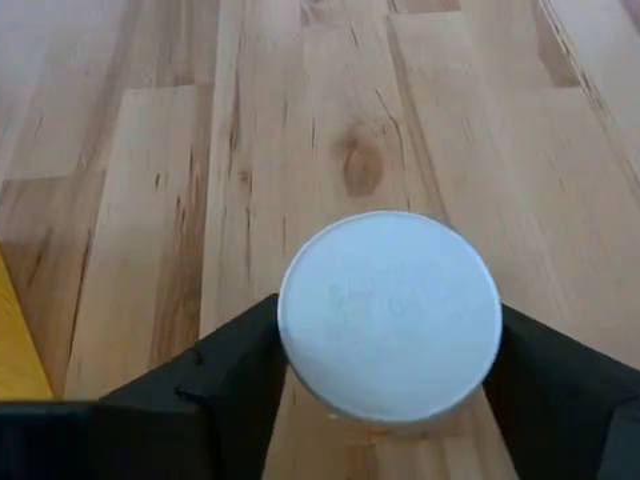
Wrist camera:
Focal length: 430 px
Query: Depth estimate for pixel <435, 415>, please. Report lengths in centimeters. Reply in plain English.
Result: In this image, the depth of pixel <435, 415> is roughly 7.5 centimeters.
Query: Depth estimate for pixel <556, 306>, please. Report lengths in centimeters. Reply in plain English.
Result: In this image, the depth of pixel <556, 306> is roughly 14.5 centimeters.
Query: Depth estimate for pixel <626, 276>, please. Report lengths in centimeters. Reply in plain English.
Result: In this image, the depth of pixel <626, 276> is roughly 14.9 centimeters.
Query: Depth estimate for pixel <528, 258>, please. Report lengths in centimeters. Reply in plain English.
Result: In this image, the depth of pixel <528, 258> is roughly 15.5 centimeters.
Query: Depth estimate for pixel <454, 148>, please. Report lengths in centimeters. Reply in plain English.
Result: In this image, the depth of pixel <454, 148> is roughly 18.2 centimeters.
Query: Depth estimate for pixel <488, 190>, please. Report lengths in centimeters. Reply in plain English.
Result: In this image, the depth of pixel <488, 190> is roughly 17.0 centimeters.
